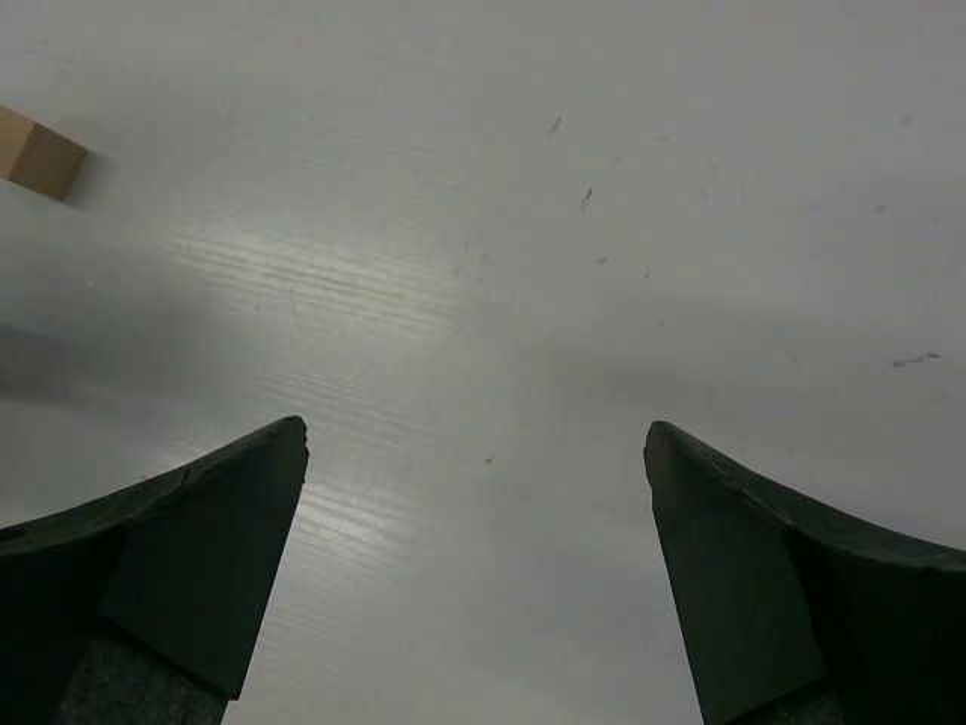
Question: left or right for the tan cube
Format: JSON
Answer: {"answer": "left"}

Question: Looking down the gripper's axis, how far ahead of the tips is the tan cube, in centimeters? Format: JSON
Answer: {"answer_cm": 16.4}

